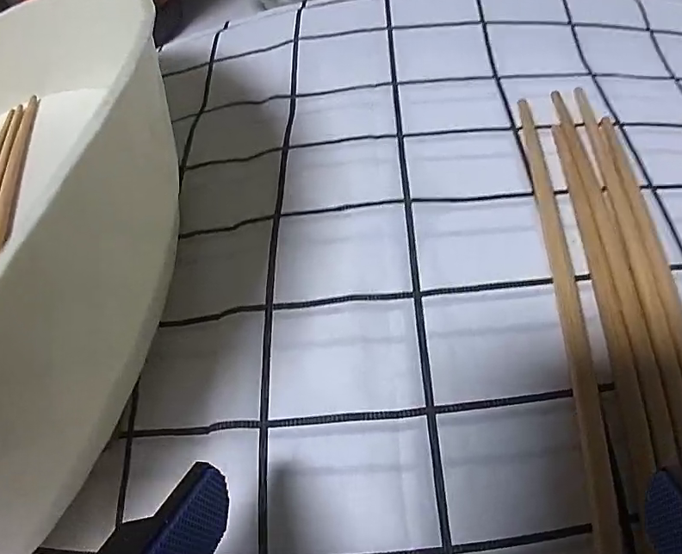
(1) Estimate the camera's range to point column 671, row 86. (Unit: m) Just the number.
Solution: 0.210
(2) Estimate the camera's range to point column 486, row 427. (Unit: m) Just the number.
Solution: 0.134
(3) Estimate the camera's range to point column 106, row 274. (Unit: m) Just the number.
Solution: 0.121
